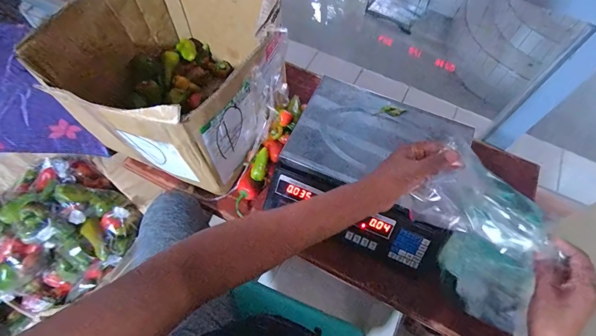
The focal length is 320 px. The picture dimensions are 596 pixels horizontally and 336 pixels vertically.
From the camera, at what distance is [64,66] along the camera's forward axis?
62.9 cm

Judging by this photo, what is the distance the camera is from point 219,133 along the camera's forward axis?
1.818 feet

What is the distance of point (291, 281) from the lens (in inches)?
39.84

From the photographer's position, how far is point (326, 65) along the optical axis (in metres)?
1.291

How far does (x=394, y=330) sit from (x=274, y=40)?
0.863m

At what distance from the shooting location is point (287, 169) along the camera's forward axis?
2.010ft

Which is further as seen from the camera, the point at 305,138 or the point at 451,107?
the point at 451,107

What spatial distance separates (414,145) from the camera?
40.5 cm

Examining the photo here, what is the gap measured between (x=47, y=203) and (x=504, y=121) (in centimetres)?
102.7

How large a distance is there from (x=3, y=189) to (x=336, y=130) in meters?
0.797

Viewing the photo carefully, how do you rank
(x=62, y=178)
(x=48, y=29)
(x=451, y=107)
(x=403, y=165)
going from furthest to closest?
(x=451, y=107) > (x=62, y=178) > (x=48, y=29) > (x=403, y=165)

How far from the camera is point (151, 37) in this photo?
74.5 cm

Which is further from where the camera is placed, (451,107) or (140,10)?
(451,107)

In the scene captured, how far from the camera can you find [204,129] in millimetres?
507

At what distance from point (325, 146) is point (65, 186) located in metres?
0.582

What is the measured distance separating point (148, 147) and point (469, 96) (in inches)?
99.43

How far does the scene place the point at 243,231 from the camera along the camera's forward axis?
1.118ft

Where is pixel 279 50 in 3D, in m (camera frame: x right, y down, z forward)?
(-0.034, -0.230, 0.617)

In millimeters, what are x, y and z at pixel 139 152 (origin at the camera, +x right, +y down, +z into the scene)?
(-288, -29, 597)

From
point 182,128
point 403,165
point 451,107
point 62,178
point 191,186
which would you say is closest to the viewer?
point 403,165

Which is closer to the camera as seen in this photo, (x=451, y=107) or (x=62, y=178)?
(x=62, y=178)

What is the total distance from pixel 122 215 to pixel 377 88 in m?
0.974

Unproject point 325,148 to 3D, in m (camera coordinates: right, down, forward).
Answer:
(0.055, -0.037, 0.603)
